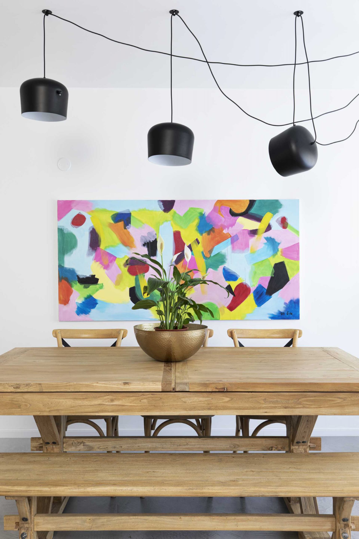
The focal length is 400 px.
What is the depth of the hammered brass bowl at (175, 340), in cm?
204.5
